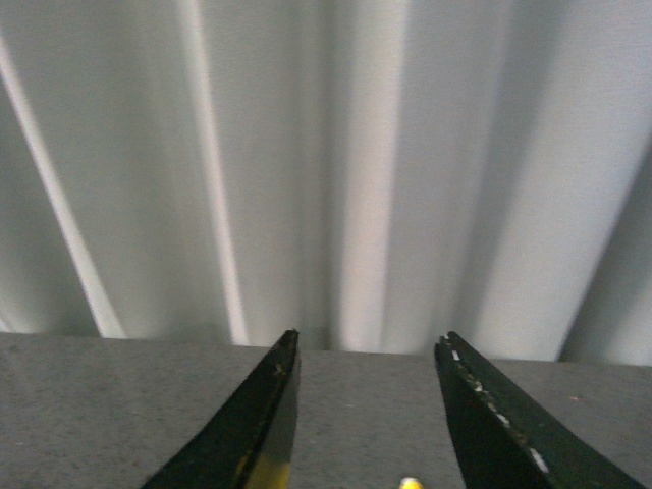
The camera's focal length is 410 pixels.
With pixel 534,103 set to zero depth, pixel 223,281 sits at 4.6 inches.
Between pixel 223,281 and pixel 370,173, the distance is 8.4 inches.
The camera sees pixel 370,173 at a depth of 13.9 inches.
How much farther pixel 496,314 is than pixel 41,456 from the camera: 3.3 inches.
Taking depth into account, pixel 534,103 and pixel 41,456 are 21.4 inches apart.
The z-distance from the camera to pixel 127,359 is 18.8 inches.
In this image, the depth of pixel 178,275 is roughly 19.3 inches.
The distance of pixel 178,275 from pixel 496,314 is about 14.8 inches.
